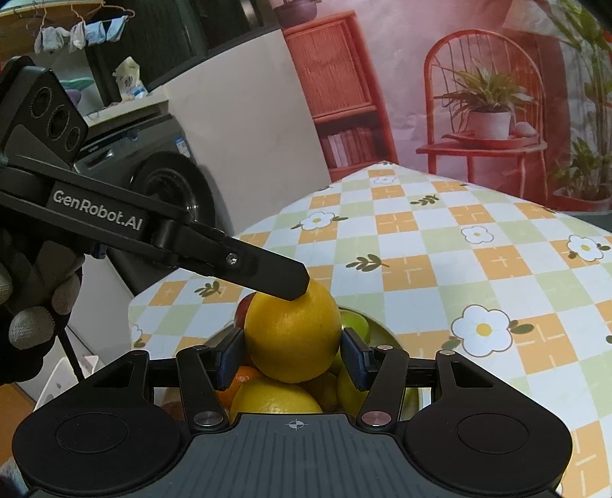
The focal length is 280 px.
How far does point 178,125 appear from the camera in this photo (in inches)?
43.27

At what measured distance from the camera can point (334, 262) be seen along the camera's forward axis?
0.333 meters

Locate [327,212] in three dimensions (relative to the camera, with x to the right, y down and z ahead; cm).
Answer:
(5.3, -8.8, 44.4)

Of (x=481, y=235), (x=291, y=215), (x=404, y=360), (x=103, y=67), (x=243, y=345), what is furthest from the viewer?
(x=103, y=67)

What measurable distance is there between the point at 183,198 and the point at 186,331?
0.989 m

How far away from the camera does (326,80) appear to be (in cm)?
64.3

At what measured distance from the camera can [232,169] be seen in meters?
1.198

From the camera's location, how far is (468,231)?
0.299m

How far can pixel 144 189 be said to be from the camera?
909mm

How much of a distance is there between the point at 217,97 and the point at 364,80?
26.52 inches

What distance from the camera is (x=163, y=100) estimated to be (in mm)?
1024

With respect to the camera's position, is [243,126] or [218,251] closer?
[218,251]

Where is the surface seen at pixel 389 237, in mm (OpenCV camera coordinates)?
(118, -39, 339)

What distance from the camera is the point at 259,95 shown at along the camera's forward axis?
3.197 feet

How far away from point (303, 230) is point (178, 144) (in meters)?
0.979

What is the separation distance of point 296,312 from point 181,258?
53 mm

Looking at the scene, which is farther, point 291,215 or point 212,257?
point 291,215

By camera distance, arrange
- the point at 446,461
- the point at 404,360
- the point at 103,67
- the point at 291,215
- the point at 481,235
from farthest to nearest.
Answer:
the point at 103,67 > the point at 291,215 > the point at 481,235 > the point at 404,360 > the point at 446,461

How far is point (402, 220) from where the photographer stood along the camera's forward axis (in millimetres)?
362

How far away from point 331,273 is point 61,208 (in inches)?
11.02

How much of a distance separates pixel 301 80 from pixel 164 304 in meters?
0.664

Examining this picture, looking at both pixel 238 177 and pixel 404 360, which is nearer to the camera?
pixel 404 360

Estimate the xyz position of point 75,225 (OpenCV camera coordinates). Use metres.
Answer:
(-0.062, -0.012, 0.063)
